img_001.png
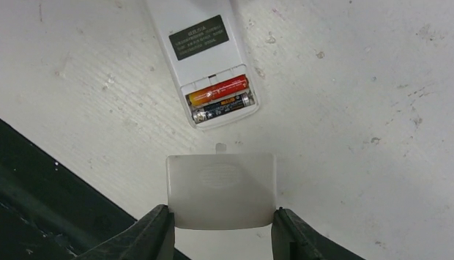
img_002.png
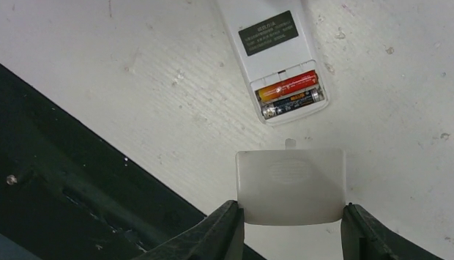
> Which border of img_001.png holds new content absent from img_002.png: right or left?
Right.
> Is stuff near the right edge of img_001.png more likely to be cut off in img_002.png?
Yes.
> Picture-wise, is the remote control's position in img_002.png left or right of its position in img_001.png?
Right.
